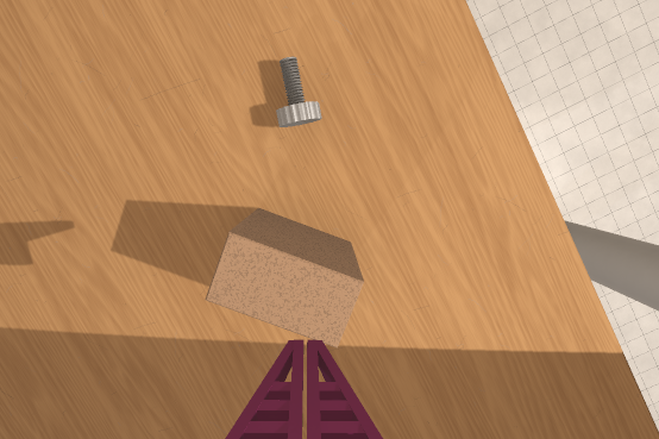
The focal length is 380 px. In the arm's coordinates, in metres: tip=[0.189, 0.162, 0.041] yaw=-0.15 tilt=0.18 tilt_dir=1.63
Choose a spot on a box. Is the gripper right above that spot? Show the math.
Box: pixel (288, 276)
Going straight down, the gripper lands at: (312, 272)
Error right in the image: about -0.012 m
Error up in the image: about -0.002 m
Image right, in the arm's axes = (cos(yaw), sin(yaw)) = (cos(-0.15), sin(-0.15)) = (0.989, -0.149)
Image up, in the arm's axes = (-sin(yaw), cos(yaw)) = (0.149, 0.989)
Move = error right * image right + error up * image up = -0.012 * (0.989, -0.149) + (-0.002) * (0.149, 0.989) = (-0.012, 0.000) m
Target = tip + move = (0.189, 0.162) + (-0.012, 0.000) = (0.177, 0.162) m
Length of the move = sqrt((-0.012)^2 + 0.000^2) = 0.012 m
Lined up (within 0.02 m)? 0.012 < 0.02, so yes
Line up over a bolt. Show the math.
Bolt: pixel (295, 98)
Going straight down, the gripper lands at: (312, 272)
Error right in the image: about -0.013 m
Error up in the image: about 0.094 m
Image right, in the arm's axes = (cos(yaw), sin(yaw)) = (cos(-0.15), sin(-0.15)) = (0.989, -0.149)
Image up, in the arm's axes = (-sin(yaw), cos(yaw)) = (0.149, 0.989)
Move = error right * image right + error up * image up = -0.013 * (0.989, -0.149) + 0.094 * (0.149, 0.989) = (0.001, 0.095) m
Target = tip + move = (0.189, 0.162) + (0.001, 0.095) = (0.190, 0.257) m
Length of the move = sqrt(0.001^2 + 0.095^2) = 0.095 m
Already lined up (within 0.02 m)? 0.095 >= 0.02, so no
